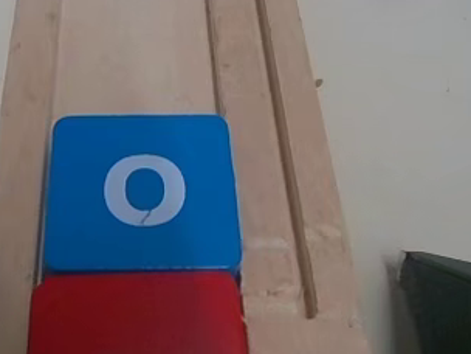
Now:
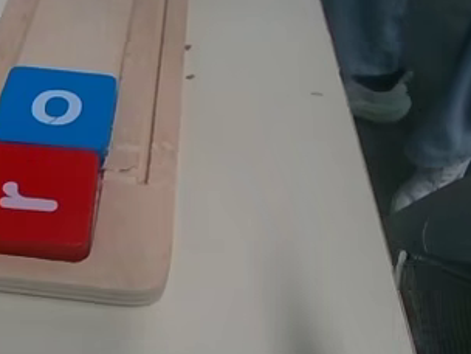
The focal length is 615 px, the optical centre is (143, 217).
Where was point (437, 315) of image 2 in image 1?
on the gripper
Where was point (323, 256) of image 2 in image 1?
out of view
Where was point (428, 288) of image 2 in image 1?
on the gripper
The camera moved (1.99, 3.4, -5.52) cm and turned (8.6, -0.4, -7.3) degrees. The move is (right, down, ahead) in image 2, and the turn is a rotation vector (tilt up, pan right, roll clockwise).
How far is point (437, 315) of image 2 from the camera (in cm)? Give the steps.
In image 1: it moves with the camera, so can't triangulate
Estimated depth ≈ 9.2 cm
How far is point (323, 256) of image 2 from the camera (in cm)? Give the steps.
In image 1: out of view, so can't triangulate
Estimated depth ≈ 16.3 cm
